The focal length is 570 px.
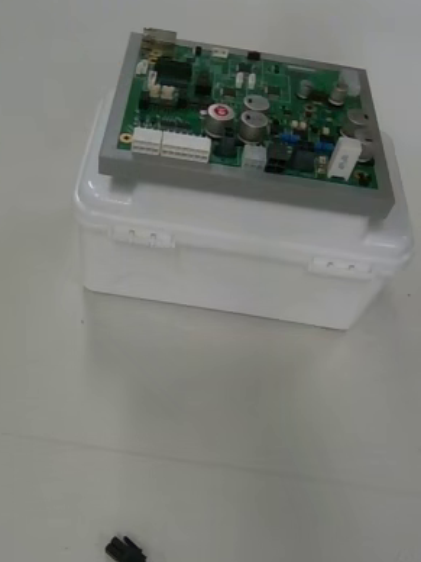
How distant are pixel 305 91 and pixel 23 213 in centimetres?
26.9

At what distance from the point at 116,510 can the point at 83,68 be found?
1.766 ft

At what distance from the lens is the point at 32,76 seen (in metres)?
0.67

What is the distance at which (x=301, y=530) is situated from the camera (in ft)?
1.24

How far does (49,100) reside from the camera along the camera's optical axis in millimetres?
649

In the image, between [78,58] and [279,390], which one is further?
[78,58]

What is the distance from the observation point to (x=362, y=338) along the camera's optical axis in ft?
1.65

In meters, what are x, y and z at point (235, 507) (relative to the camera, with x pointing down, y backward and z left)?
(0.156, -0.380, -0.017)

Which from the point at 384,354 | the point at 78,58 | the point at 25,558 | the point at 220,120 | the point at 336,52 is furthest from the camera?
the point at 336,52

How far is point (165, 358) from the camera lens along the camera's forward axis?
1.477 feet

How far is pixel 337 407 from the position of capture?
45.0 centimetres

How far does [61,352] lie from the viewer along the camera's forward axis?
17.16 inches

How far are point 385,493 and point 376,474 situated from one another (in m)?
0.01

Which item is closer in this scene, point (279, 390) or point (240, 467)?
point (240, 467)

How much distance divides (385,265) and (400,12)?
0.68 m

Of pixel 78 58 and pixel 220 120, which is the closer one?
pixel 220 120

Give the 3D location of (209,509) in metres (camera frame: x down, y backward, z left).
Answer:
(0.156, -0.376, 0.001)

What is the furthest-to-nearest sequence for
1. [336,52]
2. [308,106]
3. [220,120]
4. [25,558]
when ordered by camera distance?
[336,52]
[308,106]
[220,120]
[25,558]

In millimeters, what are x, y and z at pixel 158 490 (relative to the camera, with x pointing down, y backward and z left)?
(144, -378, 36)

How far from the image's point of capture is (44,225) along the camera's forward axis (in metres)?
0.52

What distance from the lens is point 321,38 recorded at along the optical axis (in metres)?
0.85

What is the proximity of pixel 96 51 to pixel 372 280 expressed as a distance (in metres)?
0.49

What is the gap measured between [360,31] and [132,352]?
0.67 metres
